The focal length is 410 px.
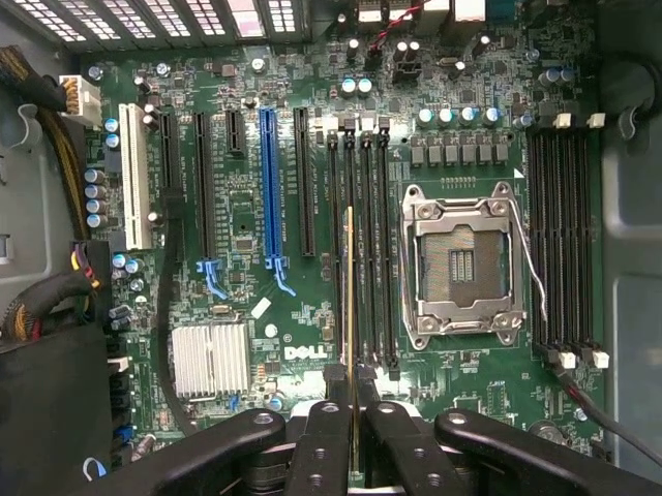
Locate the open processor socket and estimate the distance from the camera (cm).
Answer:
(461, 264), 25.4 cm

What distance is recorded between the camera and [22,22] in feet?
0.696

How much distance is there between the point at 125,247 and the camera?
25.0cm

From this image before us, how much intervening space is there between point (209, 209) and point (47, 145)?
0.315 feet

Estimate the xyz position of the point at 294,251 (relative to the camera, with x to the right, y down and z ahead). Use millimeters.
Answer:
(-22, -1, 255)

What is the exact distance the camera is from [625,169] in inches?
9.57

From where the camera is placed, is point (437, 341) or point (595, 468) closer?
point (595, 468)

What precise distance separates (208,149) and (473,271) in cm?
18.1

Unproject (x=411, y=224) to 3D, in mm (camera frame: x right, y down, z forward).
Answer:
(51, -18, 253)

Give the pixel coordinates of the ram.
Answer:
(350, 299)

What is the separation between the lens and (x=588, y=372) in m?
0.260

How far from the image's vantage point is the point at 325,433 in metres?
0.094

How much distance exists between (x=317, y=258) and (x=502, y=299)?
0.118 metres

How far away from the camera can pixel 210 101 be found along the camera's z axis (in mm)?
252

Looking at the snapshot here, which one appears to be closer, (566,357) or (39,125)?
(39,125)

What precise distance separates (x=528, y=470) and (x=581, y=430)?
0.740 feet

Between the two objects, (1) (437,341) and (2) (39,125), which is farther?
(1) (437,341)

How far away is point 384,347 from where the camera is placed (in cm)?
25.5

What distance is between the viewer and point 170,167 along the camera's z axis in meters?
0.245
